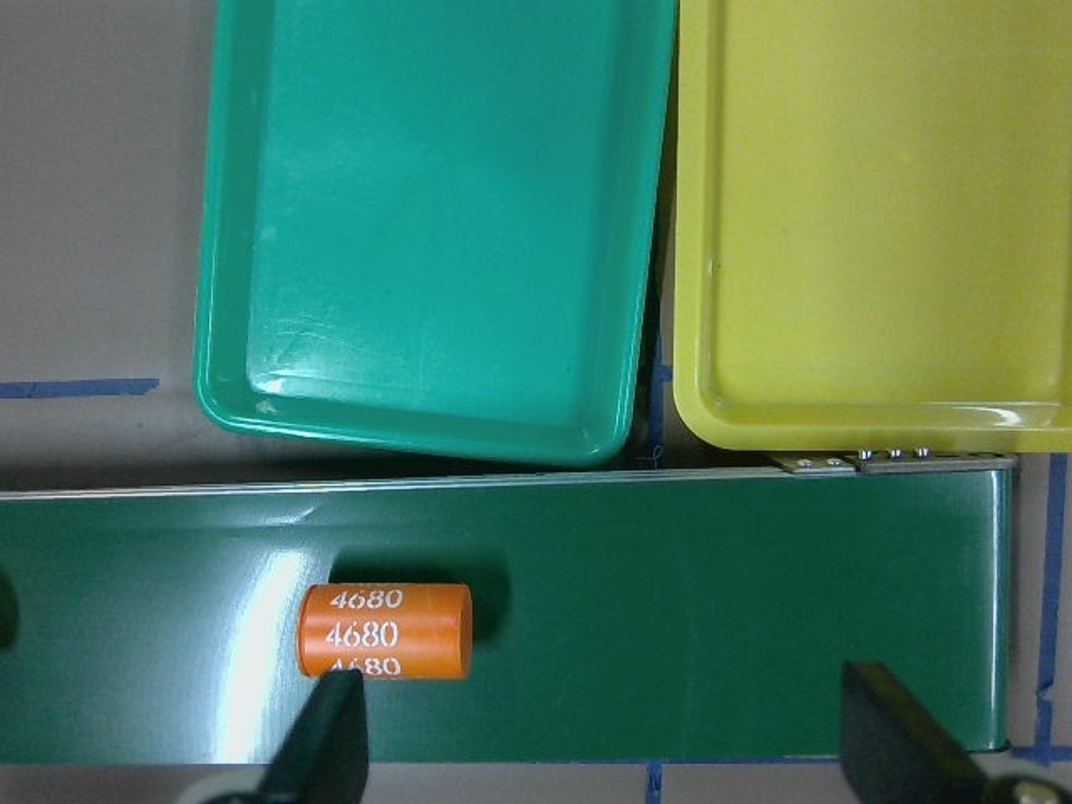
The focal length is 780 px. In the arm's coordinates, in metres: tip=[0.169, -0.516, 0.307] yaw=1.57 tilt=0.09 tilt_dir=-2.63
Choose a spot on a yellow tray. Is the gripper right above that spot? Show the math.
Yellow tray: at (873, 300)
Going straight down, the gripper lands at: (585, 498)
Offset right in the picture: about 0.169 m
Offset up in the picture: about 0.103 m
Picture right, in the arm's axes = (cos(yaw), sin(yaw)) = (cos(1.57), sin(1.57)) = (0.001, 1.000)
Picture up, in the arm's axes = (-sin(yaw), cos(yaw)) = (-1.000, 0.001)
Move = offset right * picture right + offset up * picture up = 0.169 * (0.001, 1.000) + 0.103 * (-1.000, 0.001) = (-0.103, 0.169) m
Target = tip + move = (0.169, -0.516) + (-0.103, 0.169) = (0.066, -0.347) m
Length of the move = sqrt((-0.103)^2 + 0.169^2) = 0.198 m
Lined up (within 0.02 m)? 0.198 >= 0.02, so no
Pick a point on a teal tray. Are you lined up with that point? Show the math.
Teal tray: at (429, 183)
Going straight down, the gripper lands at: (585, 498)
Offset right in the picture: about -0.087 m
Offset up in the picture: about 0.177 m
Picture right, in the arm's axes = (cos(yaw), sin(yaw)) = (cos(1.57), sin(1.57)) = (0.001, 1.000)
Picture up, in the arm's axes = (-sin(yaw), cos(yaw)) = (-1.000, 0.001)
Move = offset right * picture right + offset up * picture up = -0.087 * (0.001, 1.000) + 0.177 * (-1.000, 0.001) = (-0.177, -0.087) m
Target = tip + move = (0.169, -0.516) + (-0.177, -0.087) = (-0.008, -0.603) m
Length of the move = sqrt((-0.177)^2 + (-0.087)^2) = 0.197 m
Lined up (within 0.02 m)? 0.197 >= 0.02, so no
